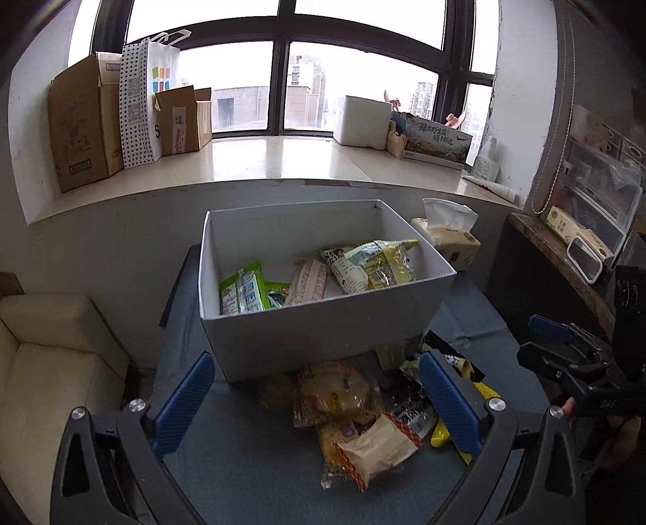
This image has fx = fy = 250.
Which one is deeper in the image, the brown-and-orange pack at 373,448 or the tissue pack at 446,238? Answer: tissue pack
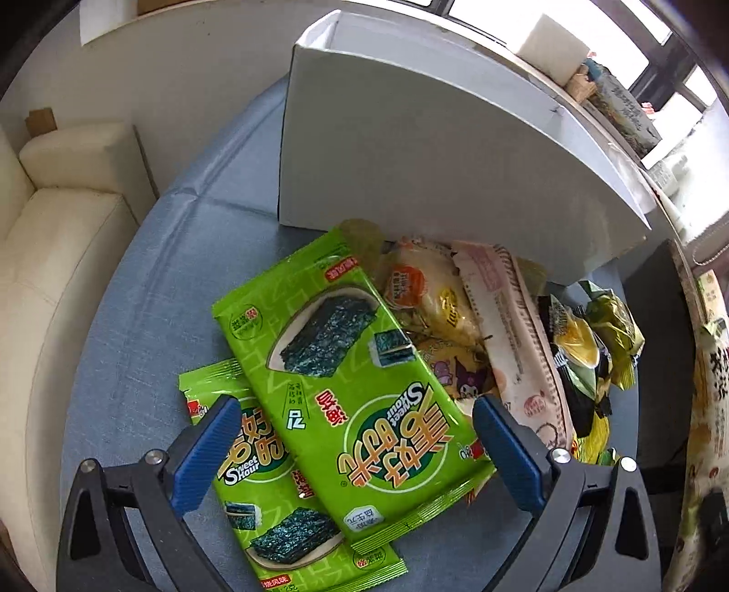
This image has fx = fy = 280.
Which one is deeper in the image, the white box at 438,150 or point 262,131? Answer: point 262,131
